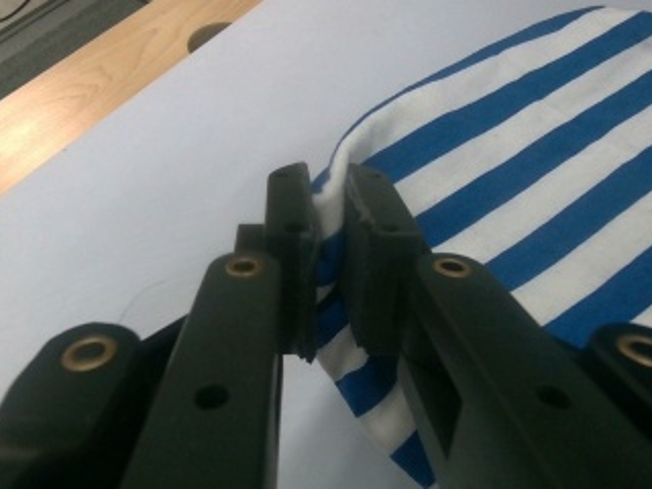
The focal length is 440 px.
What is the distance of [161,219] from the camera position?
0.23 meters

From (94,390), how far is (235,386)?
0.059ft

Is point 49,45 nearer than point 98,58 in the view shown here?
No

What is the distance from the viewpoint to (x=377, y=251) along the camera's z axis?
0.09m

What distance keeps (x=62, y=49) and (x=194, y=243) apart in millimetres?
1517

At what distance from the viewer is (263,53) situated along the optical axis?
297 millimetres

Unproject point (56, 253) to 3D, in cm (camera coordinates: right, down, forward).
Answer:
(-13.6, 0.5, 21.3)

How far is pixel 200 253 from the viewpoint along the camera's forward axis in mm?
215

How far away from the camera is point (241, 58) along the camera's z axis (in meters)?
0.29

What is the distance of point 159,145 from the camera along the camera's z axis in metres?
0.25

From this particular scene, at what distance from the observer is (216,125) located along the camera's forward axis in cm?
26.1

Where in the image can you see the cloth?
[516, 172]

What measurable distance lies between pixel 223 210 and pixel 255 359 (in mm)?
179

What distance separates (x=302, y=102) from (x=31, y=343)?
0.638 feet

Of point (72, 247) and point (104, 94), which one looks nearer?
point (72, 247)

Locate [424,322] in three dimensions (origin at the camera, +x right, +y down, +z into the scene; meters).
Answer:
(0.016, 0.013, 0.074)

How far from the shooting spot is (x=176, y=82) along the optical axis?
28.3cm

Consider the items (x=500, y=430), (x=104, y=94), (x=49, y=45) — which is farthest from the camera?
(x=49, y=45)
